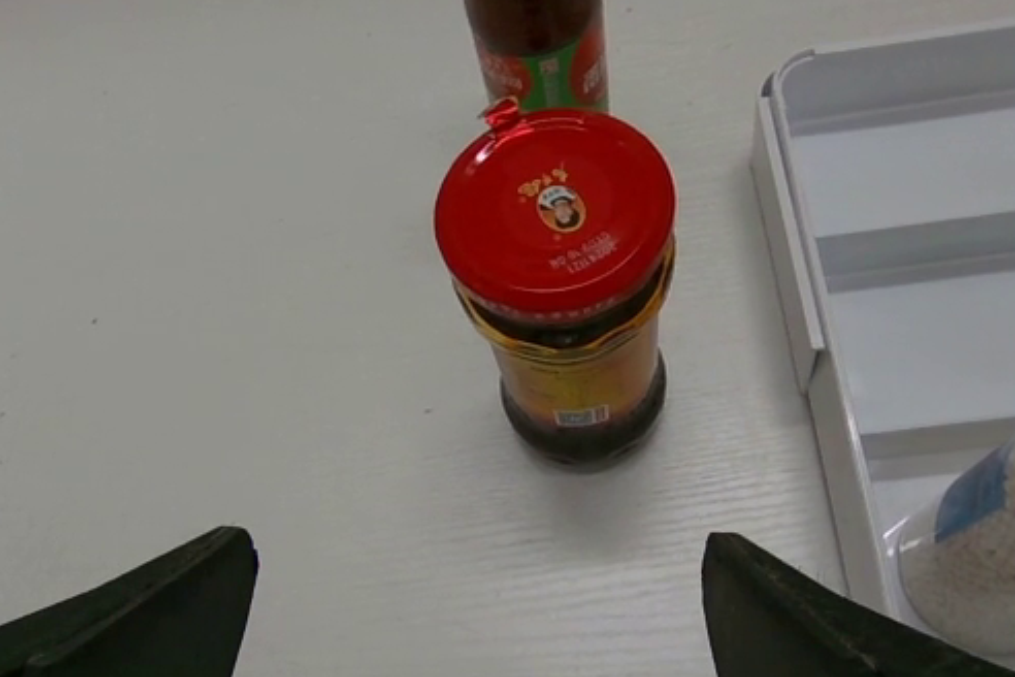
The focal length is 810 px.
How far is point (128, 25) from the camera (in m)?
0.469
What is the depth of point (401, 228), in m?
0.387
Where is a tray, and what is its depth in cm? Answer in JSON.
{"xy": [968, 186], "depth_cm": 33.8}
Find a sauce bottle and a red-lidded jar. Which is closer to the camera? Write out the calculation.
Sauce bottle: pixel (533, 5), depth ≈ 28.6 cm
Red-lidded jar: pixel (555, 203), depth ≈ 21.6 cm
Depths: 21.6 < 28.6
Closer to the camera: red-lidded jar
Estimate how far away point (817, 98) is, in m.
0.344
